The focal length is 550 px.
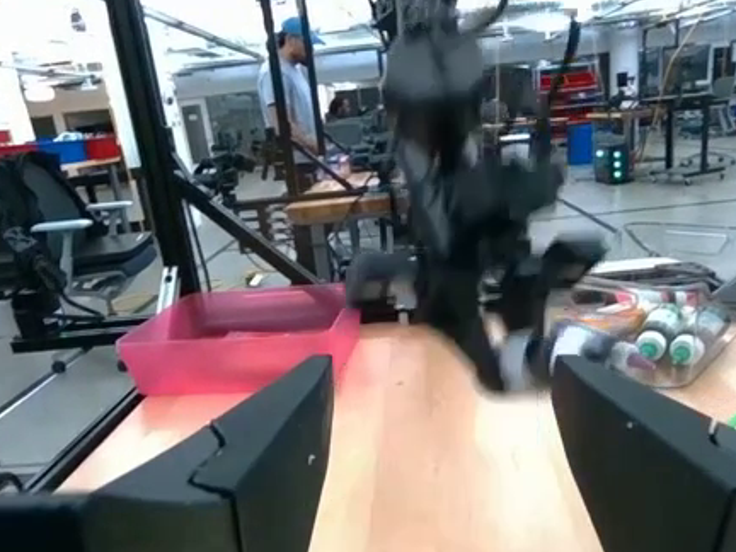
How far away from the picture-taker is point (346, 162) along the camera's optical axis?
2771 mm

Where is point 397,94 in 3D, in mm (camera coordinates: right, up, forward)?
(19, 111, 340)

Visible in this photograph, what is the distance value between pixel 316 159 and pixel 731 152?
5609 millimetres

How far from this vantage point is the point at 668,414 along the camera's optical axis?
0.245 ft

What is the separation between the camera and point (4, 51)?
4741 mm

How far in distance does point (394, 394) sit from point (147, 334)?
31.6 centimetres

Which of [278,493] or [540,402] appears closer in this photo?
[278,493]

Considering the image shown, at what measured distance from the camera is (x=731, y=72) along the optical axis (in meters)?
5.03

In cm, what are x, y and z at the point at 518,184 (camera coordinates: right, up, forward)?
(9.1, 5.5, 33.0)

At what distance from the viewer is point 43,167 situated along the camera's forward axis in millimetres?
2917

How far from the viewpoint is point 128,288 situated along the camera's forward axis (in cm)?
316.3

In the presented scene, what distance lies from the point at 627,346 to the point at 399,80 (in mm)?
345

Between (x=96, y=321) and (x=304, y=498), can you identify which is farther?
(x=96, y=321)

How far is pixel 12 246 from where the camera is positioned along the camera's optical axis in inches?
32.24

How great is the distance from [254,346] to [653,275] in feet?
1.82

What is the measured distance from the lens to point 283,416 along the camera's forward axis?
7.6cm

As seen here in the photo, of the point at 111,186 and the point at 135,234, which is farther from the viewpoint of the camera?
the point at 111,186

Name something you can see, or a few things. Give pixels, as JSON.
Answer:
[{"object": "person", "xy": [292, 84]}]
